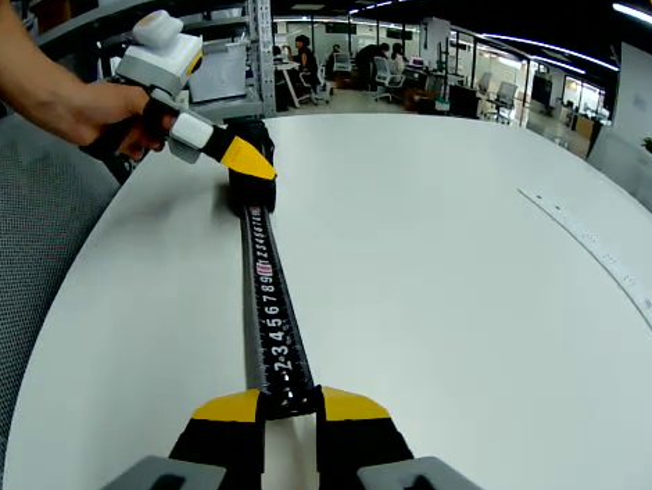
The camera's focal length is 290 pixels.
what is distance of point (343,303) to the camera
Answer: roughly 0.20 meters
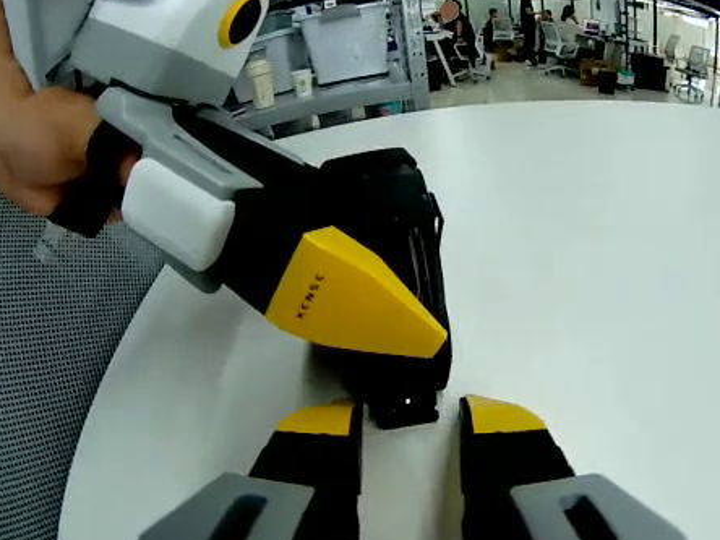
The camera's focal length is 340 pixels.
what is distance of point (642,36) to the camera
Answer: roughly 2.96 meters
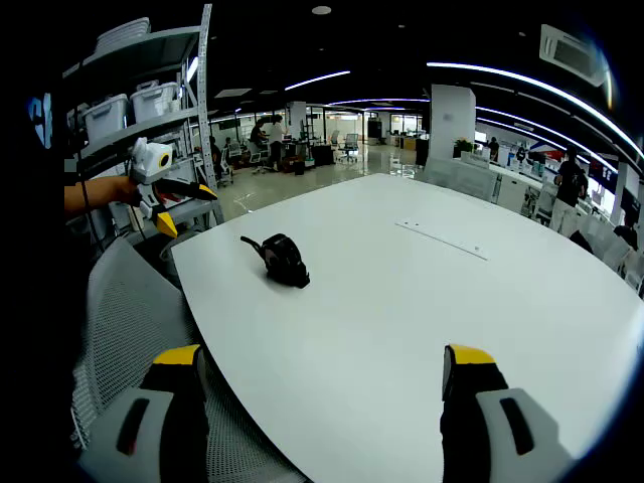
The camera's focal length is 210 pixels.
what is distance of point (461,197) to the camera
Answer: roughly 0.86 meters
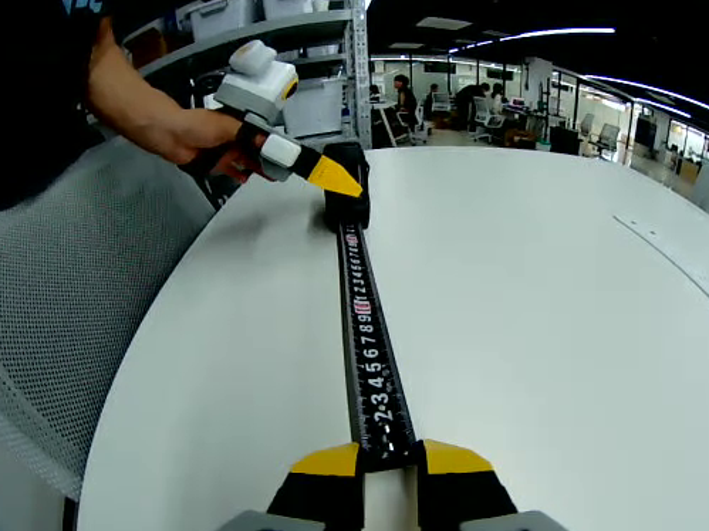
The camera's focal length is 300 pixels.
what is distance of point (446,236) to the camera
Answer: roughly 0.28 meters
